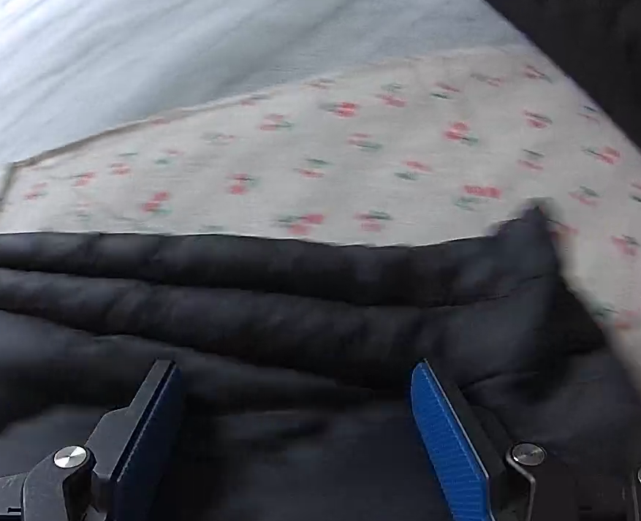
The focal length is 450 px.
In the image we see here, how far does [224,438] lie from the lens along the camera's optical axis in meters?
0.114

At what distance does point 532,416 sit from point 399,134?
0.489ft

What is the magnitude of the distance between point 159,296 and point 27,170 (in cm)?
20.2

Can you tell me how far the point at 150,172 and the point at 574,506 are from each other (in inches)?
9.28

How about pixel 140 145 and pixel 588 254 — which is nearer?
pixel 588 254

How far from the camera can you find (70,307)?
0.465 feet

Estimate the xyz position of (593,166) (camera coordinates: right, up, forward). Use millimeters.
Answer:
(131, 44, 184)

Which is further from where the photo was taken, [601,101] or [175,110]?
[175,110]

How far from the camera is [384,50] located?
25.6cm

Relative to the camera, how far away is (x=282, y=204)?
0.659ft

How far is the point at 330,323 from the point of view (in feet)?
0.438

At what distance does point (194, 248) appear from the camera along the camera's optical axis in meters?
0.152

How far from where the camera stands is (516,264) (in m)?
0.139

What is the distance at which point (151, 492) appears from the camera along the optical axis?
3.14 inches

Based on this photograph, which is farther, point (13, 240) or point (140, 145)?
point (140, 145)

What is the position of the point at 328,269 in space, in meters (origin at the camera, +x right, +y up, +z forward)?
(0.003, -0.003, 0.146)

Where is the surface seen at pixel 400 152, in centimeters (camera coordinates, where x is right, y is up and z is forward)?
(3.8, 5.1, 20.7)

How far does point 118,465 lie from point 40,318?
3.91 inches

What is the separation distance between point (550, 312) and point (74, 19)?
536 mm

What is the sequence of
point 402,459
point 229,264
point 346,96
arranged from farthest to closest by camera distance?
1. point 346,96
2. point 229,264
3. point 402,459

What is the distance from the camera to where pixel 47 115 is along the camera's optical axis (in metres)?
0.293

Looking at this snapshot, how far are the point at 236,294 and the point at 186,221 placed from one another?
0.255ft

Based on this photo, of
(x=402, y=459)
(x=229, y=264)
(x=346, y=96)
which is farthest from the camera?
(x=346, y=96)
